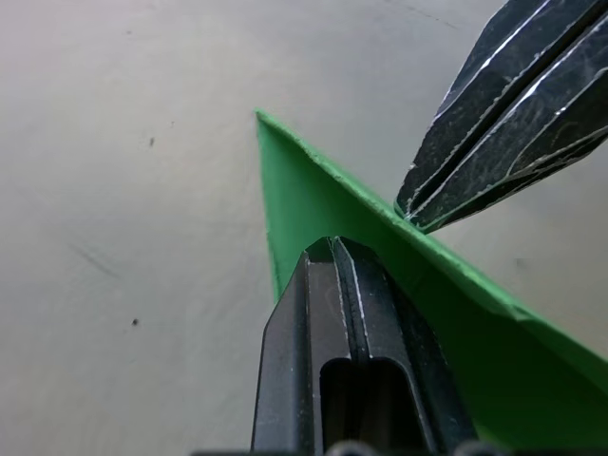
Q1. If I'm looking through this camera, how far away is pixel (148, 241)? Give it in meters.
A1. I'd estimate 0.098 meters.

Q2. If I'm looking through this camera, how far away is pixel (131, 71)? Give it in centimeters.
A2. Its depth is about 12.1 centimeters.

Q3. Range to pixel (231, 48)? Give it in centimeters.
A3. Somewhere near 13.1 centimeters.

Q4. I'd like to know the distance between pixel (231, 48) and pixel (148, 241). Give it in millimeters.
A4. 76 millimeters

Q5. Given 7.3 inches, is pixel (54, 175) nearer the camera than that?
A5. yes

